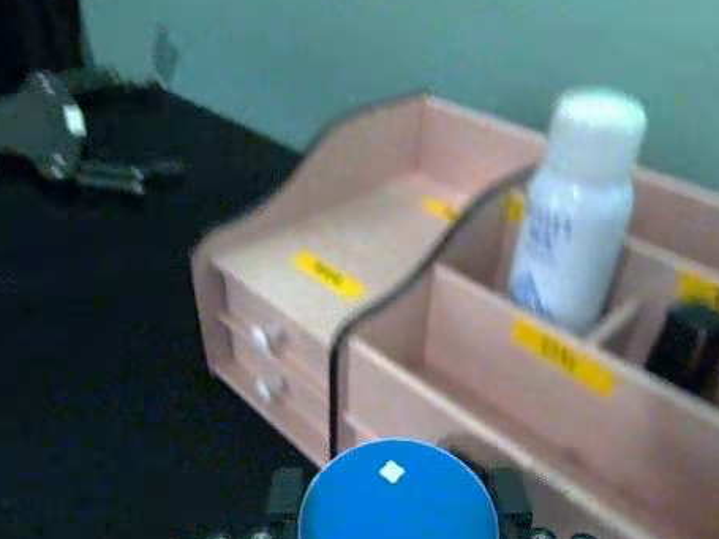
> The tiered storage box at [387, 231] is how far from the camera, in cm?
37.5 cm, roughly.
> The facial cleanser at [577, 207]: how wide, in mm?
Probably around 42 mm.
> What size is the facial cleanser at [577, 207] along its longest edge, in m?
close to 0.100 m
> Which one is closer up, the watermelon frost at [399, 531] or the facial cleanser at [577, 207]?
the watermelon frost
